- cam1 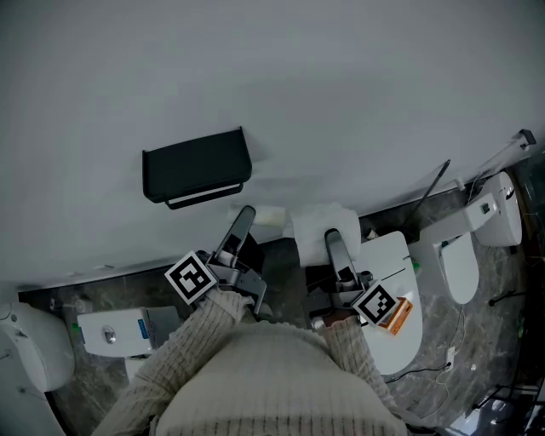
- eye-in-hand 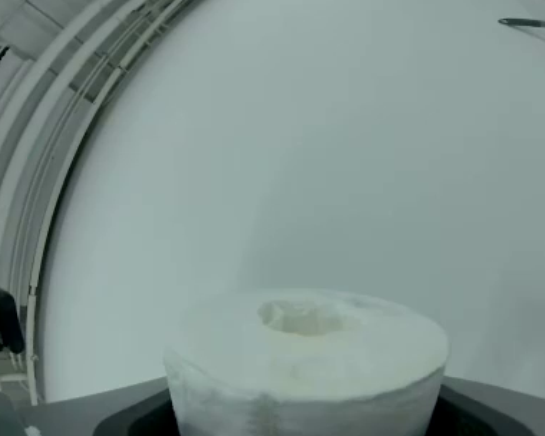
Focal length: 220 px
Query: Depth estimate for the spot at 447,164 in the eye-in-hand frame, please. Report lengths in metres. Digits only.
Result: 0.228
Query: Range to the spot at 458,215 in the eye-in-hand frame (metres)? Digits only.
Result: 0.207
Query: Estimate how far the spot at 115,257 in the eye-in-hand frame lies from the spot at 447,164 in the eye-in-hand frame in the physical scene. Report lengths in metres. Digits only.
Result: 0.622
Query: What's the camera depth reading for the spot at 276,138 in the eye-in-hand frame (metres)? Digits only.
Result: 0.344
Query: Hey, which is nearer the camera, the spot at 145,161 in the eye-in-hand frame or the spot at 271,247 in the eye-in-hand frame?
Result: spot at 271,247 in the eye-in-hand frame
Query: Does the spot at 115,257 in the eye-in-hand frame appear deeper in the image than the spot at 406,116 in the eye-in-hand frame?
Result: Yes
